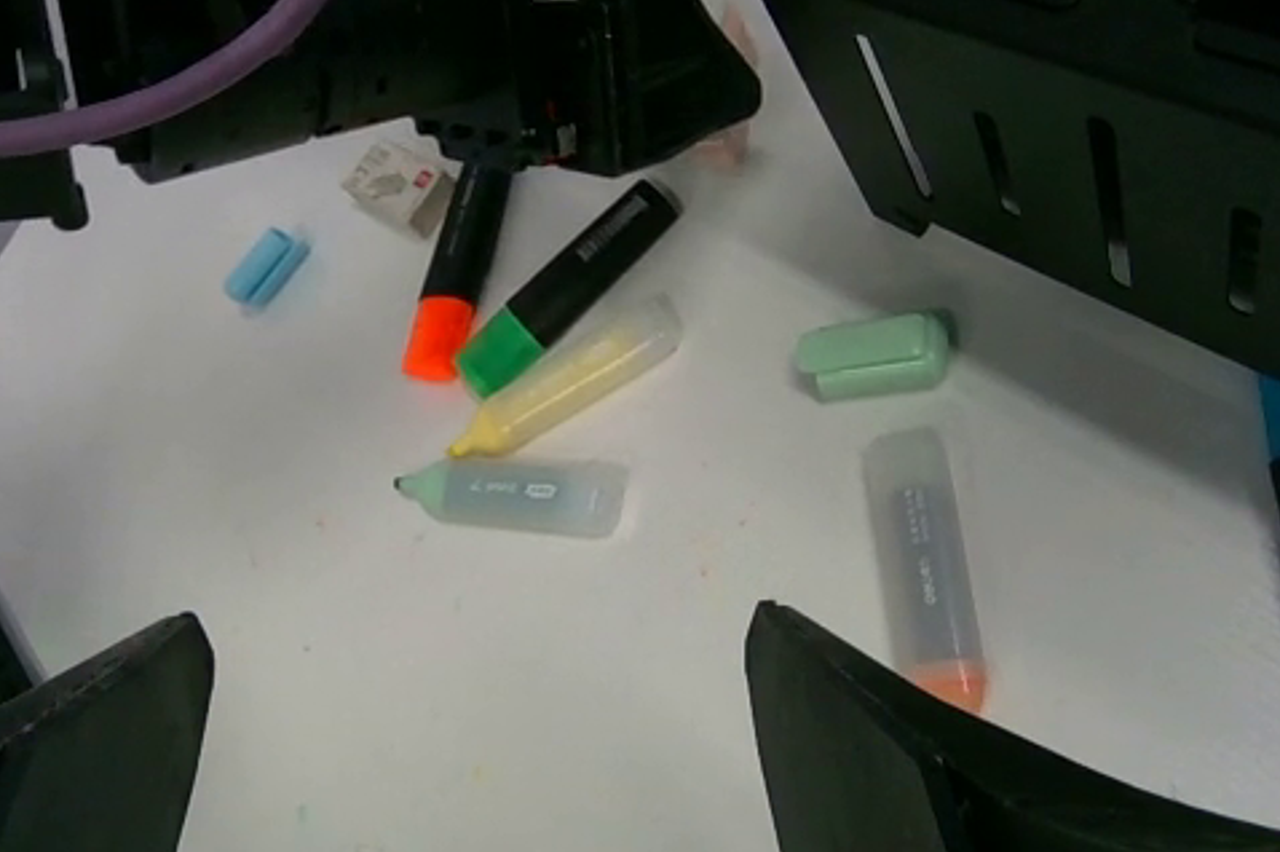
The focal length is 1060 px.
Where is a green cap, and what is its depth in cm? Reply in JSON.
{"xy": [494, 360], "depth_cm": 42.1}
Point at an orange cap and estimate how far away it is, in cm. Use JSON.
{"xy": [445, 320], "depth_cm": 43.9}
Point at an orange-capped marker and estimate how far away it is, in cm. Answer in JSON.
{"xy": [469, 234], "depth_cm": 44.5}
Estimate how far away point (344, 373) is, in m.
0.481
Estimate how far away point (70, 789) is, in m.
0.102
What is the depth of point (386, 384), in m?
0.464
